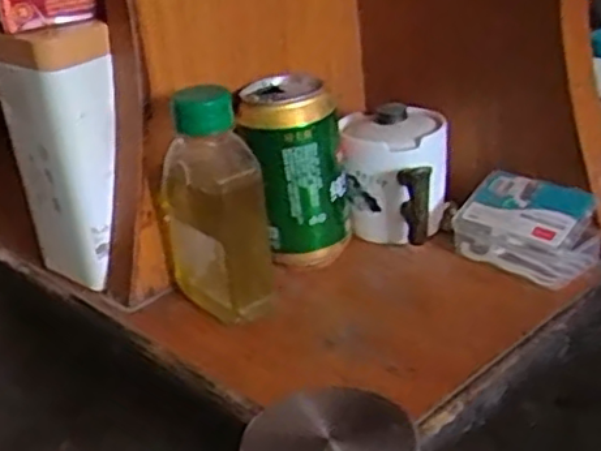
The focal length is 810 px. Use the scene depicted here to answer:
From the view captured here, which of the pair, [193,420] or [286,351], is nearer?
[286,351]

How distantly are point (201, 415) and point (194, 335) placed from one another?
5.85 inches

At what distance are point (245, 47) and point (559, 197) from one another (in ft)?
0.691

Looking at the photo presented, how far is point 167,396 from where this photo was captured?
62.8cm

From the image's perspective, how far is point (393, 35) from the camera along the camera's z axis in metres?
0.593

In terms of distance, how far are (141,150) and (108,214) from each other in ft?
0.171

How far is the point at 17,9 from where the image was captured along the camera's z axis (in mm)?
472

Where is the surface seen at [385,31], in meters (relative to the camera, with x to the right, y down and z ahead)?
(0.063, -0.143, 0.602)

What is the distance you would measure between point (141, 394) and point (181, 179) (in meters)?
0.245

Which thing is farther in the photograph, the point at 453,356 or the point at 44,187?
the point at 44,187

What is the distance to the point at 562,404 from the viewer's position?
58.0cm

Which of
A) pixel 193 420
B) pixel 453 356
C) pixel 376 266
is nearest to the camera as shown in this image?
pixel 453 356

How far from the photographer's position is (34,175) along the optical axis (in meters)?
0.514

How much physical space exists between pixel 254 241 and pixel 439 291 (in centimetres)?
11.9

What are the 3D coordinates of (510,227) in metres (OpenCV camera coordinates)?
(0.128, 0.001, 0.496)

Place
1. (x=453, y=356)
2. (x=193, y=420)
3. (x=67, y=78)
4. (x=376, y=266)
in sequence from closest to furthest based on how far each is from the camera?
(x=453, y=356) < (x=67, y=78) < (x=376, y=266) < (x=193, y=420)

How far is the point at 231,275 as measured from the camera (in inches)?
18.21

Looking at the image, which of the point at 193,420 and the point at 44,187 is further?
the point at 193,420

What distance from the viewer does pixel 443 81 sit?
592 millimetres

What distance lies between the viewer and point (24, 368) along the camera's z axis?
0.681m

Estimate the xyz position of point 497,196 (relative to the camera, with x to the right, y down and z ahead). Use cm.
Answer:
(12.5, -1.9, 51.4)

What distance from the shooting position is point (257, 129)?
1.605 feet

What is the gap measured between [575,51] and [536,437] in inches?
10.53
